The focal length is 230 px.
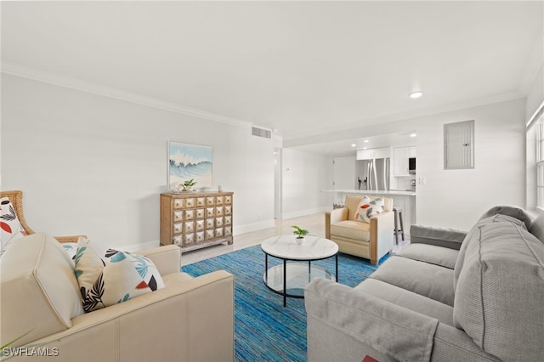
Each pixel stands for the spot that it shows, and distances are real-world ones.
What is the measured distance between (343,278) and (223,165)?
3.17 metres

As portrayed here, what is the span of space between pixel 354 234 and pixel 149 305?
294cm

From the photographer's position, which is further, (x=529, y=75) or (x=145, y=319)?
(x=529, y=75)

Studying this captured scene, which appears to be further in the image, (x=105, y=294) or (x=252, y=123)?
(x=252, y=123)

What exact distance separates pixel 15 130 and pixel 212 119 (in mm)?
2744

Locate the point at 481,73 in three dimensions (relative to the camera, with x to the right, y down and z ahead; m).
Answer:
(2.58, -1.32, 2.88)

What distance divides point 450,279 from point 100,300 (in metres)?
2.13

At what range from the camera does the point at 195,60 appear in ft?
8.52

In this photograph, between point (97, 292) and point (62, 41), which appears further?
point (62, 41)

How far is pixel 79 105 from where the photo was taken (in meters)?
3.23

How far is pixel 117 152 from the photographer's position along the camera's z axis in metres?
3.55

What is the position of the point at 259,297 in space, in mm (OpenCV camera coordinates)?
(-124, 1180, 2357)

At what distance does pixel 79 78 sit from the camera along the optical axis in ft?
10.1

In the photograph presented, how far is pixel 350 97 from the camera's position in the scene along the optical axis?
367 cm

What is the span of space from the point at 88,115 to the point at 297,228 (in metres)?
3.29

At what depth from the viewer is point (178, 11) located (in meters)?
1.85

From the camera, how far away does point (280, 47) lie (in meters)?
2.32

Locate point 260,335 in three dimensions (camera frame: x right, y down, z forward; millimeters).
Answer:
(-90, 1206, 1825)

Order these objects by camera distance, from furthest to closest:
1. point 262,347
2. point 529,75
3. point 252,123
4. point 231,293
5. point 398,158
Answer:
point 398,158 > point 252,123 > point 529,75 > point 262,347 > point 231,293

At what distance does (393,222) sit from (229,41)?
339cm

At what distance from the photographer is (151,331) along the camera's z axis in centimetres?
103

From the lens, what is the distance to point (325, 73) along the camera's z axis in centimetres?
287

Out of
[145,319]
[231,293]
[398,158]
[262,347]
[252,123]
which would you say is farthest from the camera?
[398,158]
